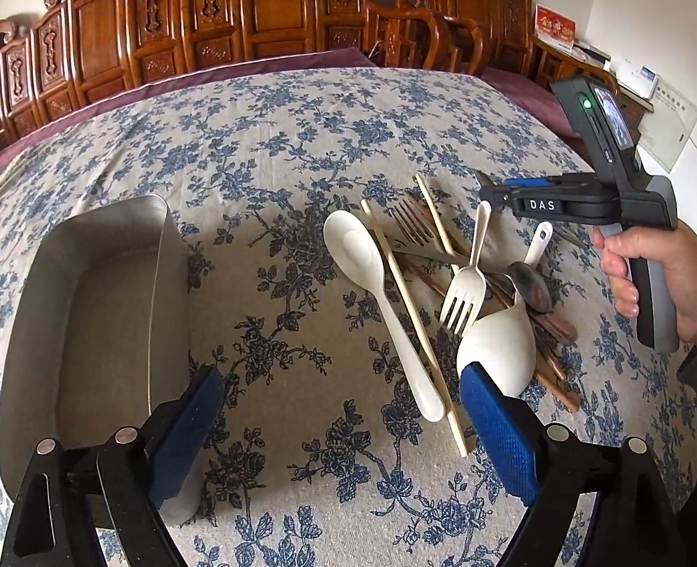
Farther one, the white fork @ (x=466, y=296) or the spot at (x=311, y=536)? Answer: That's the white fork @ (x=466, y=296).
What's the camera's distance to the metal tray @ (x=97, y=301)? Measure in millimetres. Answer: Roughly 193mm from the viewpoint.
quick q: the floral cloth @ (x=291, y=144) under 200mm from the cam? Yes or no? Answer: no
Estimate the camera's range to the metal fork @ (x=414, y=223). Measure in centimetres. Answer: About 26.1cm.
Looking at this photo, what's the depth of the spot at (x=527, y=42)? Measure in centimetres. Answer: The depth is 100.6cm.
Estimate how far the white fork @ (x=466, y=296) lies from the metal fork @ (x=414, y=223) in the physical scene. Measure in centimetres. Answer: Best guess: 8.8cm.
